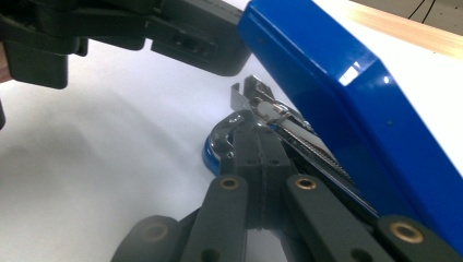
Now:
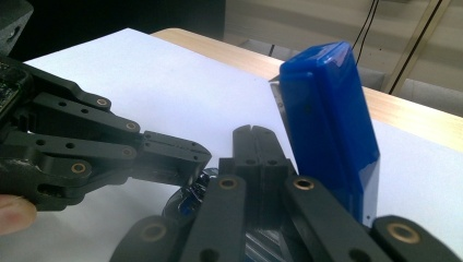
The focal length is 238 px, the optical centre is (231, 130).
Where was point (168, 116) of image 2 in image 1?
hidden
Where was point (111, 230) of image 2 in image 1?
[148, 155]
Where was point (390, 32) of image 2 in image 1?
out of view
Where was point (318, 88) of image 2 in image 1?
moved
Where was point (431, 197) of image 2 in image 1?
out of view
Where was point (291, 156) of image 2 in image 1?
hidden
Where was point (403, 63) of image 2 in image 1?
out of view
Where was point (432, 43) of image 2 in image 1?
out of view
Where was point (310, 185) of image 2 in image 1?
on the gripper
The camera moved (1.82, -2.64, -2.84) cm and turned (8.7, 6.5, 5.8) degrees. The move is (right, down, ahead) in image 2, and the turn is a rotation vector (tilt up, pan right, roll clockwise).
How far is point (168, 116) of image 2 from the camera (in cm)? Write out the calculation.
In image 1: hidden, so can't triangulate
Estimated depth ≈ 24.4 cm
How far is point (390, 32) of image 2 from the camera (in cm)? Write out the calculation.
In image 1: out of view, so can't triangulate
Estimated depth ≈ 107.8 cm
